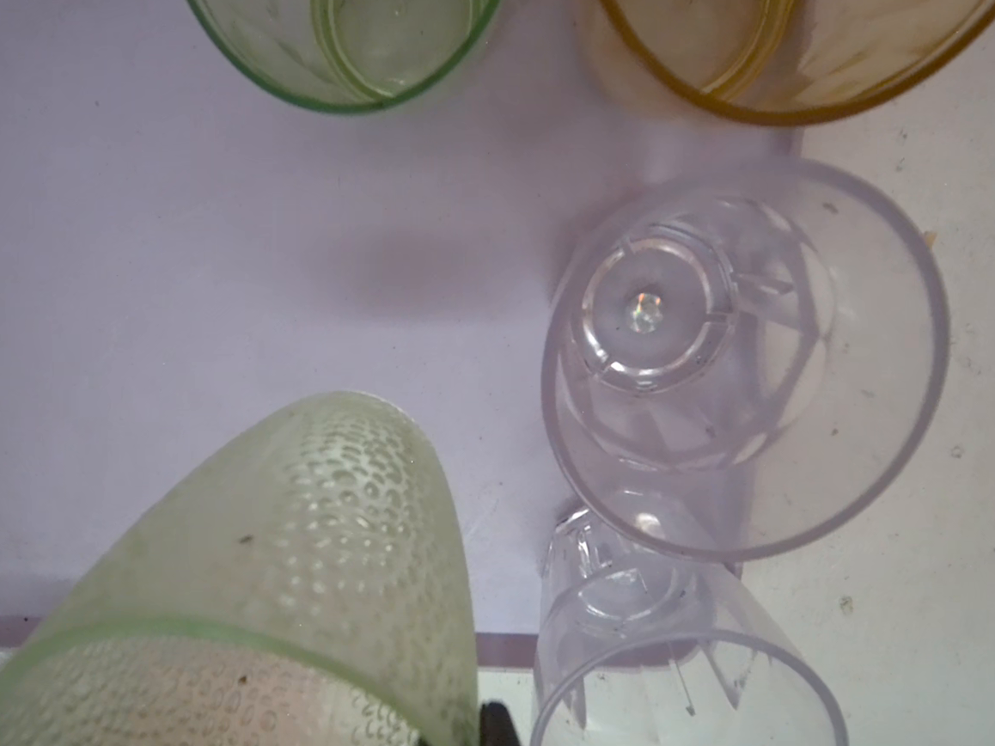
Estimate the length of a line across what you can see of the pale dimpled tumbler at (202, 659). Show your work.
Real size: about 6.2 cm
Opposite edges: (10, 662), (473, 655)
Apparent size = sqrt((473 - 10)^2 + (662 - 655)^2) = 463 px
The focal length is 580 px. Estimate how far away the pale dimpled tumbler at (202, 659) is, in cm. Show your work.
Depth = focal length * real size / apparent size = 580 * 6.2 / 463 = 7.8 cm
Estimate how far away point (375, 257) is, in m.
0.210
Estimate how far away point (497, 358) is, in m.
0.218
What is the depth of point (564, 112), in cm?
19.2
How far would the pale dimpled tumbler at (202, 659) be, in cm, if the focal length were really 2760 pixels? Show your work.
Depth = focal length * real size / apparent size = 2760 * 6.2 / 463 = 37.0 cm
